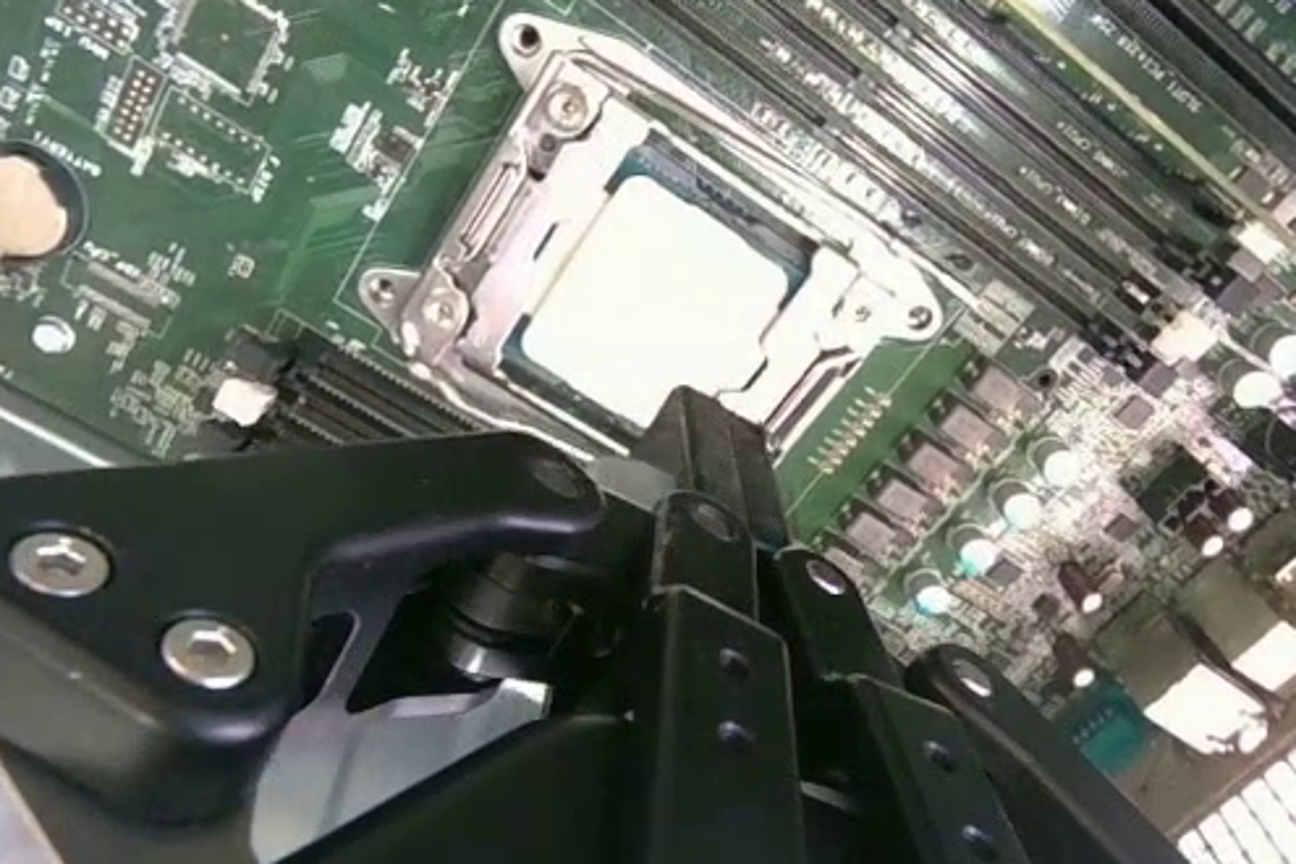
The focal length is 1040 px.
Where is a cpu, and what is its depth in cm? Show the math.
Location: (642, 291)
Endpoints: (568, 257), (756, 371)
Span in pixels = √((756 - 568)² + (371 - 257)²) = 220 px
Real span ≈ 4.5 cm
Distance from the camera = focal length × real span / span in pixels = 1040 × 4.5 / 220 = 21.3 cm
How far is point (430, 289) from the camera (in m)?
0.208
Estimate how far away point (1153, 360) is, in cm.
20.2
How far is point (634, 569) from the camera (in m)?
0.115
